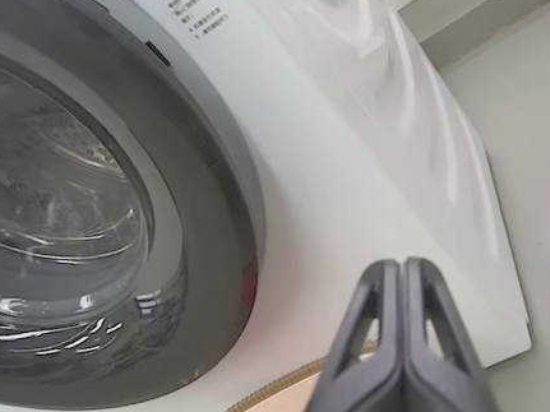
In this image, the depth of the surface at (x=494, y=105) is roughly 98.5 cm.
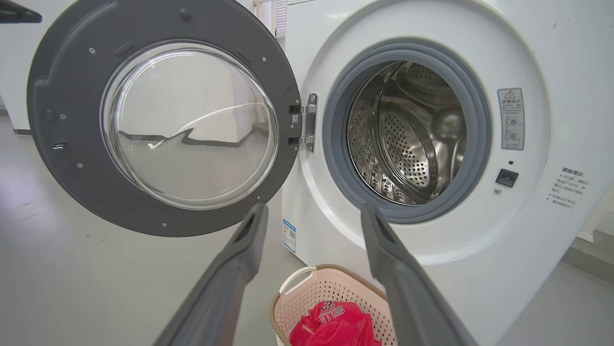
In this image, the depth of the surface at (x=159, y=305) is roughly 59.1 cm.
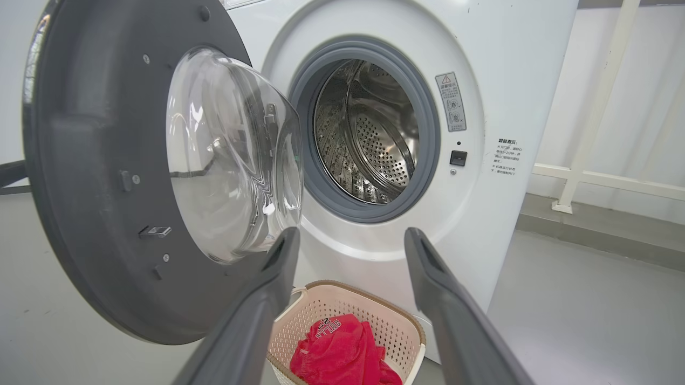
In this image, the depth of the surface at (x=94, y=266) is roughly 17.5 cm.
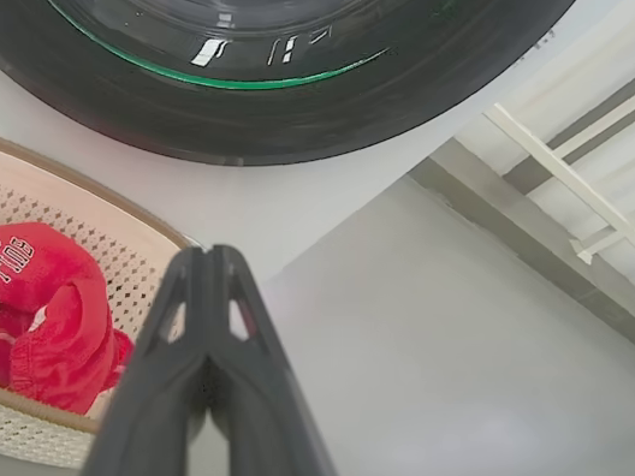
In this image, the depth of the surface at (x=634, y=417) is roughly 164.7 cm.
